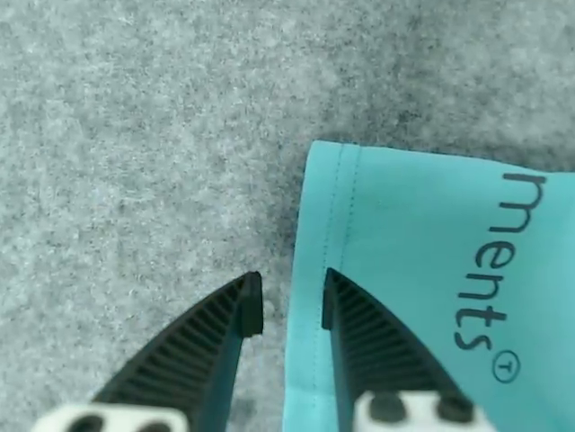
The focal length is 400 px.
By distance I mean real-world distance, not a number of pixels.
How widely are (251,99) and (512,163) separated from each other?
0.100m

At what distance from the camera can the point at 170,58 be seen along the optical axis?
0.157 meters

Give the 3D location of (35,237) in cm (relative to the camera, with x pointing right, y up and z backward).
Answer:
(-9.9, -0.8, -16.1)

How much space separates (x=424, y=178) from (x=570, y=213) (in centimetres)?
4.9

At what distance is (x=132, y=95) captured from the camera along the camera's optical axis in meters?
0.158

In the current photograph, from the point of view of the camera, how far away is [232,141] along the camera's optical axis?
6.16 inches

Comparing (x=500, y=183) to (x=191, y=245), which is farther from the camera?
(x=191, y=245)

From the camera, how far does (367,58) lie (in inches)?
6.00

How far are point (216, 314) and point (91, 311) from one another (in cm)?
7.9

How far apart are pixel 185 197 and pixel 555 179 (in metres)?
0.130

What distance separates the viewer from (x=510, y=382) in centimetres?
13.8

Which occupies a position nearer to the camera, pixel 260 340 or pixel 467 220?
pixel 467 220

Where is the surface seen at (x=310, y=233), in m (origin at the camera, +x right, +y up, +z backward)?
(0.009, -0.005, -0.139)

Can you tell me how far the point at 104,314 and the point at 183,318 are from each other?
0.072 m

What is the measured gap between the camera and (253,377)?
0.517 ft

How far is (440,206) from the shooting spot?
0.137 metres

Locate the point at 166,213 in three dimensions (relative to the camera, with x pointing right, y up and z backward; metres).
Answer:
(-0.046, 0.002, -0.158)

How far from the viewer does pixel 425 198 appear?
13.7 cm

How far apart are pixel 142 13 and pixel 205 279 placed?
10.5 cm

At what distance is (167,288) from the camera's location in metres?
0.159

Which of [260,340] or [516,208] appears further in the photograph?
[260,340]
